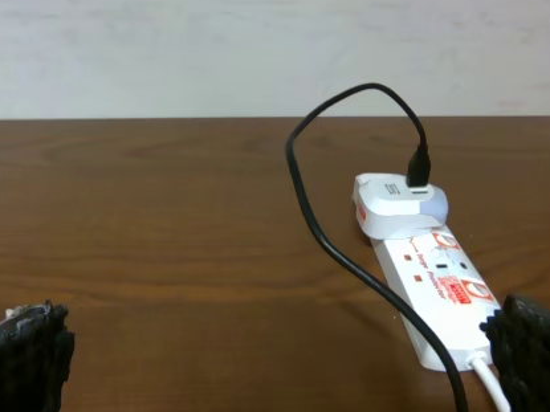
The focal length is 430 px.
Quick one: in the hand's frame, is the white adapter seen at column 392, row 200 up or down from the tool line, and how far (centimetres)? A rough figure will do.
Move the gripper 8 centimetres down.
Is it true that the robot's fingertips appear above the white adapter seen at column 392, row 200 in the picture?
No.
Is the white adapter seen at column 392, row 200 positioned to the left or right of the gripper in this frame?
Right for the white adapter seen at column 392, row 200.
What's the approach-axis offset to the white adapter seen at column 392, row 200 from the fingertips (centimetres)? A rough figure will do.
23 centimetres more.
